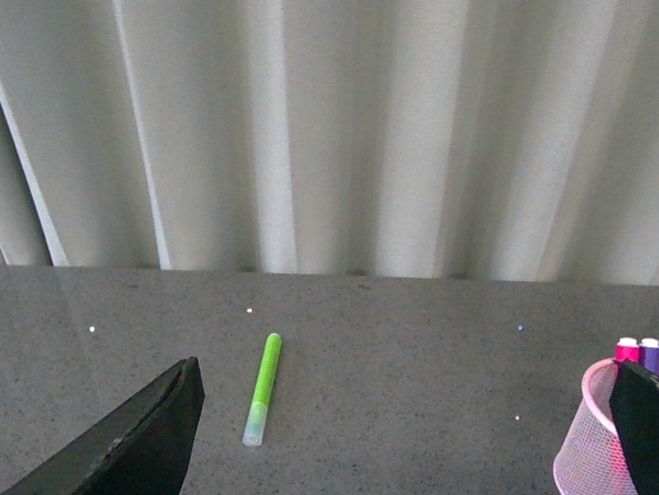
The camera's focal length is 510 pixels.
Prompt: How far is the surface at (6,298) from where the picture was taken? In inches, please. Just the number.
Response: 23.8

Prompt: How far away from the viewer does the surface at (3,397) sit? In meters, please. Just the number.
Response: 0.468

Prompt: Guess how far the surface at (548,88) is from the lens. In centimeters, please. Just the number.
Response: 53.7

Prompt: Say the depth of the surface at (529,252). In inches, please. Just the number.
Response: 24.9

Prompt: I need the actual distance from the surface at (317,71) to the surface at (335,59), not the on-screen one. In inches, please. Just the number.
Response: 0.9

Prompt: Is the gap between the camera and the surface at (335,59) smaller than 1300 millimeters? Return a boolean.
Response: True

